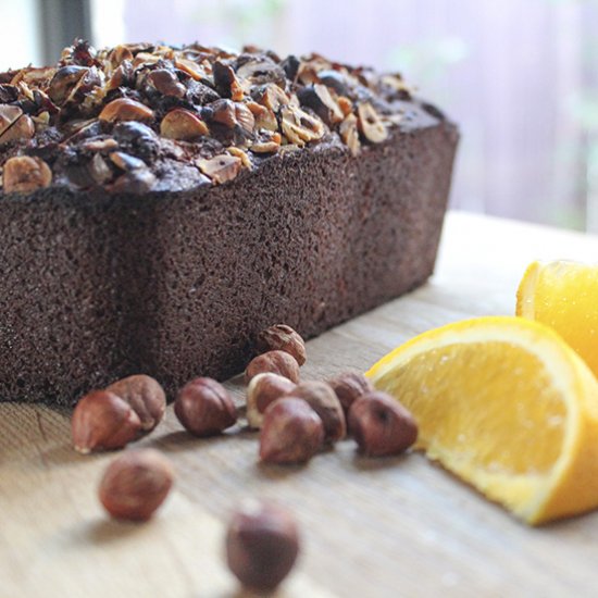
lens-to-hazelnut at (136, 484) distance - 286 mm
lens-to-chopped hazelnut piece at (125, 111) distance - 337 mm
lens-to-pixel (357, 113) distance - 403 mm
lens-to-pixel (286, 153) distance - 364 mm
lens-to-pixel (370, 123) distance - 406 mm
